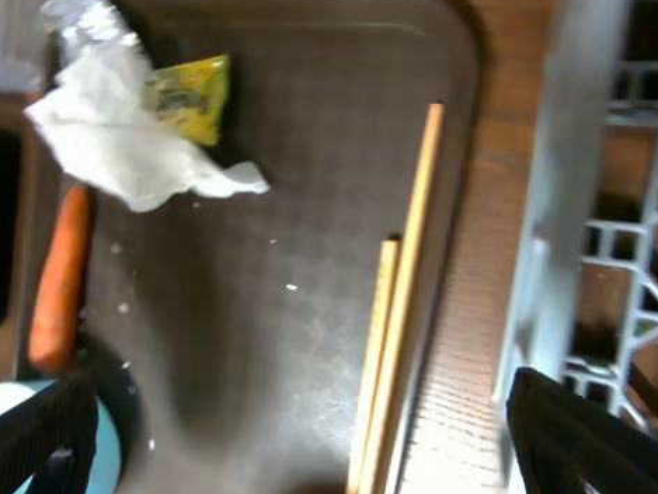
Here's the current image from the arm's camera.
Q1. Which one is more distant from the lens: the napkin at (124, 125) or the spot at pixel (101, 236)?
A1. the spot at pixel (101, 236)

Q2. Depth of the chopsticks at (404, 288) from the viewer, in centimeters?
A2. 23.9 cm

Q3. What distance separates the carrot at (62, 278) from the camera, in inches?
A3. 12.3 in

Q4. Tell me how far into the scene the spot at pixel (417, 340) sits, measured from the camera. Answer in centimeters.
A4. 23.6 cm

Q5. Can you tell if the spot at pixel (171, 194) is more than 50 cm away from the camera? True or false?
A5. false

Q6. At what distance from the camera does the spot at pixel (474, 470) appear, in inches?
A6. 9.4 in

